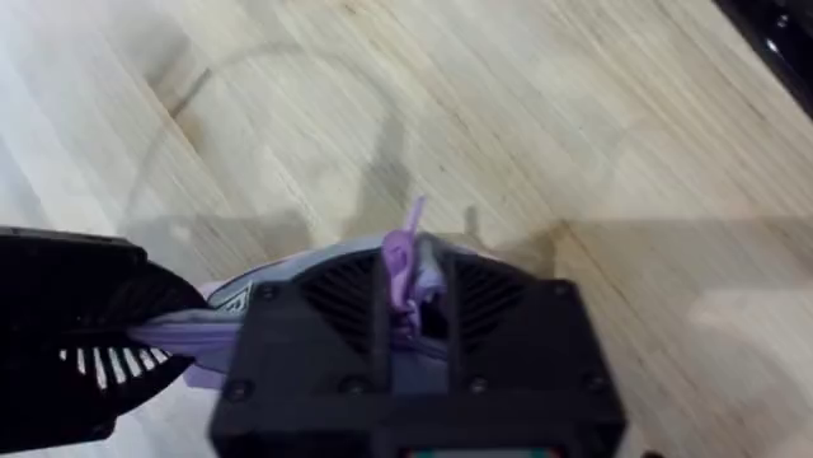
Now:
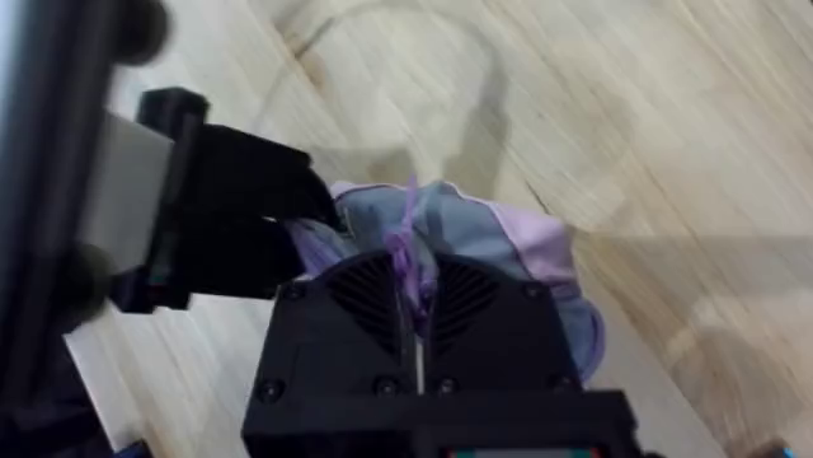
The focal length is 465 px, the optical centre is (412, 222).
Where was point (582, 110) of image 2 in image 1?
[487, 158]
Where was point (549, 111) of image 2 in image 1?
[451, 161]
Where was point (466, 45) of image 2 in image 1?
[355, 90]
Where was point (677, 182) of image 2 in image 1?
[600, 237]
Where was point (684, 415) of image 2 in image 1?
out of view
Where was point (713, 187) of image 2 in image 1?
[641, 241]
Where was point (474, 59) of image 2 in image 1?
[364, 106]
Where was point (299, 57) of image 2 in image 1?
[175, 116]
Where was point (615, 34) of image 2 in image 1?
[515, 70]
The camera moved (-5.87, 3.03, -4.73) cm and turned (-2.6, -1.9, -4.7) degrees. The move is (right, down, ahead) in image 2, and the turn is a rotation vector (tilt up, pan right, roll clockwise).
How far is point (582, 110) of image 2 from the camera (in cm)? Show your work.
Match in image 1: (487, 158)
Lens distortion: small
Without the rotation = (487, 158) rotated by (2.6, 1.9, 4.7) degrees = (509, 143)
Disparity in x = 509 − 582 = -73 px
Pixels from centre = 509 − 412 = 97 px
Depth = (focal length × move right − pixels from centre × move ahead) ÷ disparity = (465 × (-5.87) − 97 × (-4.73)) ÷ (-73) = (-2729.55 − (-458.81)) ÷ (-73) = -2270.74 ÷ (-73) = 31.1 cm
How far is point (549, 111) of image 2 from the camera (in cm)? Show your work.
Match in image 1: (451, 161)
Lens distortion: small
Without the rotation = (451, 161) rotated by (2.6, 1.9, 4.7) degrees = (473, 143)
Disparity in x = 473 − 549 = -76 px
Pixels from centre = 473 − 412 = 61 px
Depth = (focal length × move right − pixels from centre × move ahead) ÷ disparity = (465 × (-5.87) − 61 × (-4.73)) ÷ (-76) = (-2729.55 − (-288.53)) ÷ (-76) = -2441.02 ÷ (-76) = 32.1 cm
